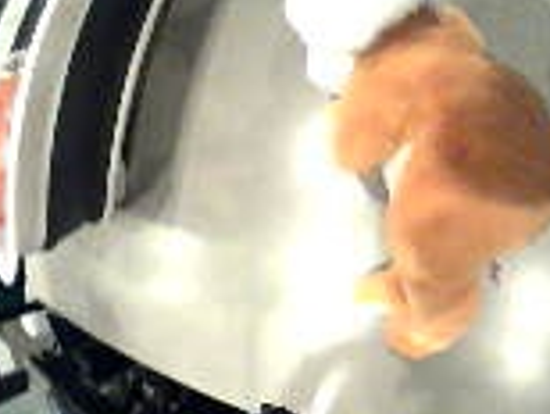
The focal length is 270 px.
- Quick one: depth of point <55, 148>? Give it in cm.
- 15.8cm
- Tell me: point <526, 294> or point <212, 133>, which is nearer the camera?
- point <526, 294>
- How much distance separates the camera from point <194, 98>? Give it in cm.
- 22.0cm
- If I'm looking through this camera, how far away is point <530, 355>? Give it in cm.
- 10.6cm
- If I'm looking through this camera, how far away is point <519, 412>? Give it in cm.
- 10.1cm
